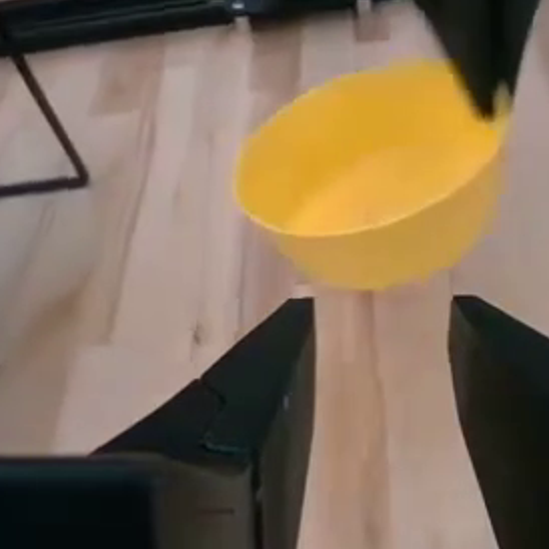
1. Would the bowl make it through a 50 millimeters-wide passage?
no
